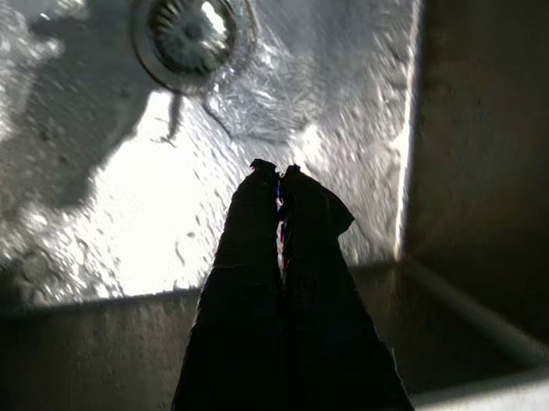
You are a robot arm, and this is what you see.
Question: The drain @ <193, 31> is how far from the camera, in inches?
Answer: 16.5

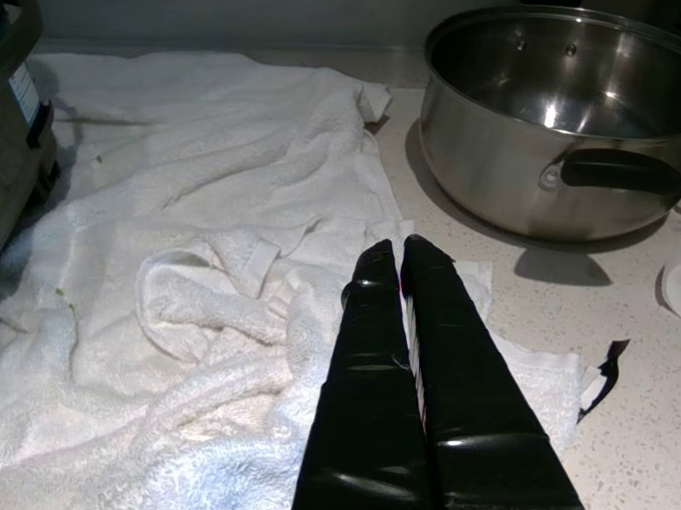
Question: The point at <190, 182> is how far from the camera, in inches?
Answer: 20.0

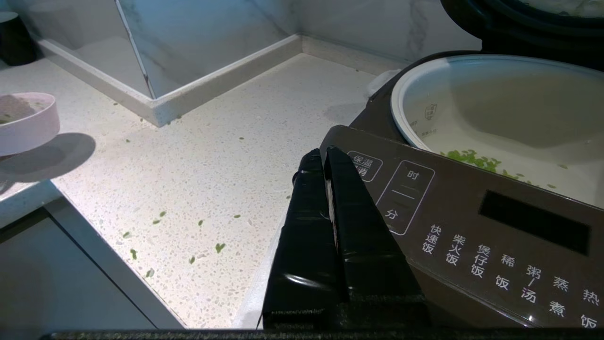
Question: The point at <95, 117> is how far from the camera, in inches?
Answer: 22.6

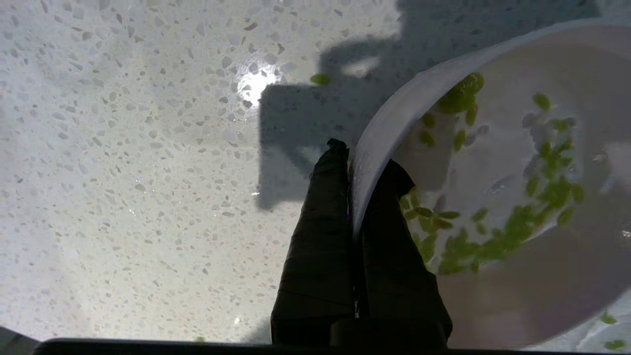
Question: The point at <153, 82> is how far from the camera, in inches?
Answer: 5.6

